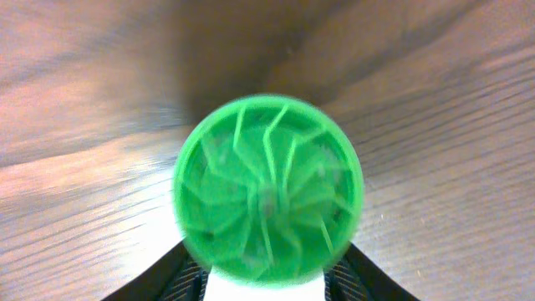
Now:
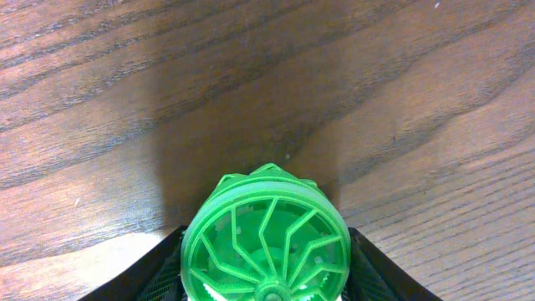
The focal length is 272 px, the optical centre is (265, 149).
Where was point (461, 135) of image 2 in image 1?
[480, 28]
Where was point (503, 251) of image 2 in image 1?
[515, 162]
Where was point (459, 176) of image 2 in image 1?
[474, 77]
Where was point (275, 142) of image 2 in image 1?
[277, 35]
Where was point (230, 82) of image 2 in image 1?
out of view
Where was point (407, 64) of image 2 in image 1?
out of view
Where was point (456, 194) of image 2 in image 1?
[469, 97]
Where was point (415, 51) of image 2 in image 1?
out of view
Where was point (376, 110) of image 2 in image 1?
out of view
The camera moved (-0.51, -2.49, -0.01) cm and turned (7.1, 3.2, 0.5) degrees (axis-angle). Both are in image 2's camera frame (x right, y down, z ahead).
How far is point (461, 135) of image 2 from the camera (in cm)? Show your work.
Same point in image 1: (480, 28)
Lens distortion: small
Corrected for the turn = (480, 28) rotated by (-7.1, -3.2, -0.5) degrees = (447, 69)
Parallax in y = 69 - 135 = -66 px
Pixels from centre = 69 - 149 = -80 px
Depth = (focal length · move down - pixels from centre · move ahead) / parallax = (272 · (-2.49) - (-80) · (-0.01)) / (-66) = (-677.28 - 0.8) / (-66) = -678.08 / (-66) = 10.3 cm
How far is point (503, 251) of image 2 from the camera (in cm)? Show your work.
Same point in image 1: (515, 162)
Lens distortion: small
Corrected for the turn = (515, 162) rotated by (-7.1, -3.2, -0.5) degrees = (491, 193)
Parallax in y = 193 - 251 = -58 px
Pixels from centre = 193 - 149 = 44 px
Depth = (focal length · move down - pixels from centre · move ahead) / parallax = (272 · (-2.49) - 44 · (-0.01)) / (-58) = (-677.28 - (-0.44)) / (-58) = -676.84 / (-58) = 11.7 cm
